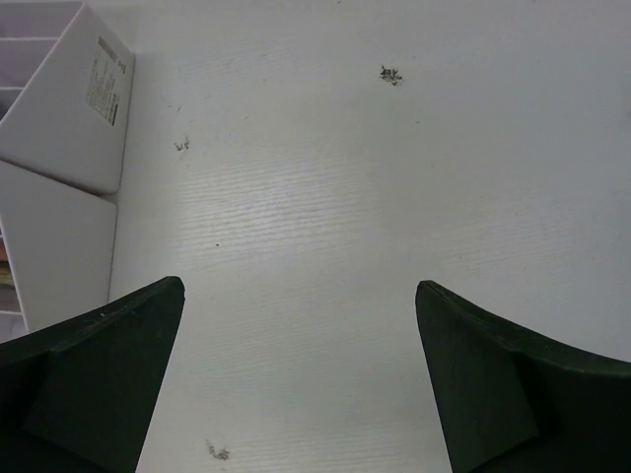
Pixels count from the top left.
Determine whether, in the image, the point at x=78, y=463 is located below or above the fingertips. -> below
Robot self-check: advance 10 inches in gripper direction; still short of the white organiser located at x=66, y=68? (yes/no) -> no
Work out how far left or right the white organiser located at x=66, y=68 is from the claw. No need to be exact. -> 7 inches to the left
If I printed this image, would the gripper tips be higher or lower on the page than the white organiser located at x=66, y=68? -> lower
